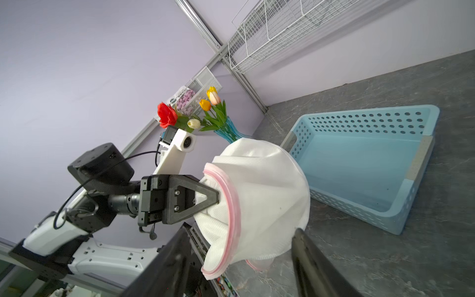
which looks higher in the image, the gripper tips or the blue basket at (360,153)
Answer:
The blue basket at (360,153)
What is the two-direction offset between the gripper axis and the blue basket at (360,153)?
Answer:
Right: 291 millimeters / down: 110 millimeters
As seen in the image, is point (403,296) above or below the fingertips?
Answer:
Below
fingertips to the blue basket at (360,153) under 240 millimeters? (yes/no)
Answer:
No
